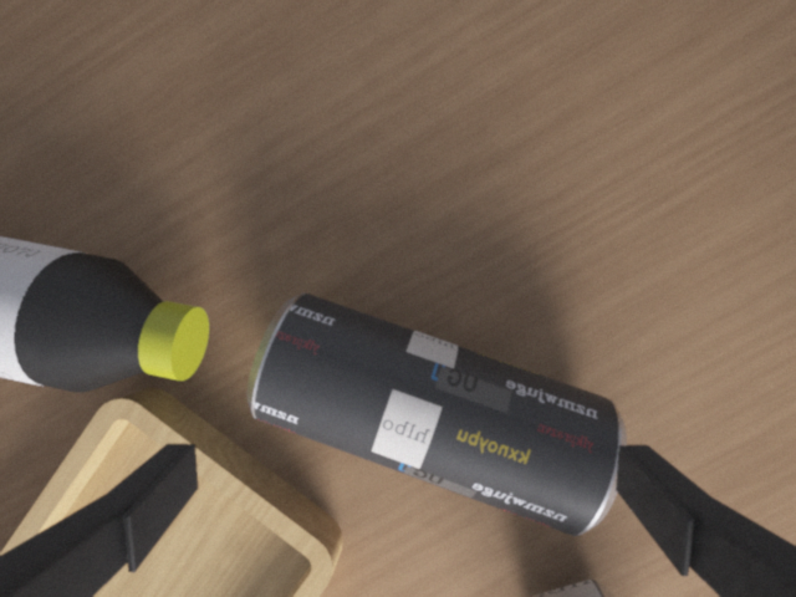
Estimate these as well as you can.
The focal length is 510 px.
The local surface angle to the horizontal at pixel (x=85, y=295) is 45°.
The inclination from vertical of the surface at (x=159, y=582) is 90°.
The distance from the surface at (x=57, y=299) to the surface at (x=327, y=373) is 101 millimetres.
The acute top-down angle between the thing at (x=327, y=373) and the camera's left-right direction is 19°.
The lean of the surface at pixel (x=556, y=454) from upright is 78°.
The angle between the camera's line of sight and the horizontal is 85°.
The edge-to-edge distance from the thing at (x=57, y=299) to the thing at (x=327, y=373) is 31 millimetres.
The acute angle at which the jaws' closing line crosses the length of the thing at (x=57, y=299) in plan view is 11°.
